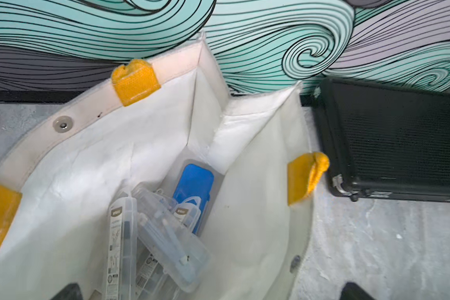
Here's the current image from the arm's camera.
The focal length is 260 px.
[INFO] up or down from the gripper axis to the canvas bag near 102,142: down
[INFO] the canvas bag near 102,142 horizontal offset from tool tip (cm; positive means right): -10.5
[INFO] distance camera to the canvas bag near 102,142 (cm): 25.6
